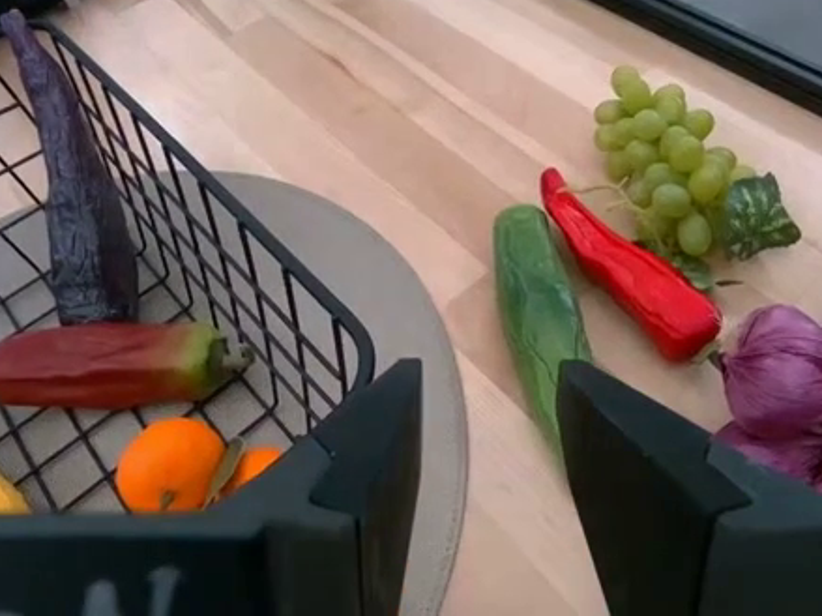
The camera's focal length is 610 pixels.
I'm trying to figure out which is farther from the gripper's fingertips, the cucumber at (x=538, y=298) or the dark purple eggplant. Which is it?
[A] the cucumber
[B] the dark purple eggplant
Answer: [B] the dark purple eggplant
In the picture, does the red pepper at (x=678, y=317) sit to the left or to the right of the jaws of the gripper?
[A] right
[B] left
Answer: [A] right
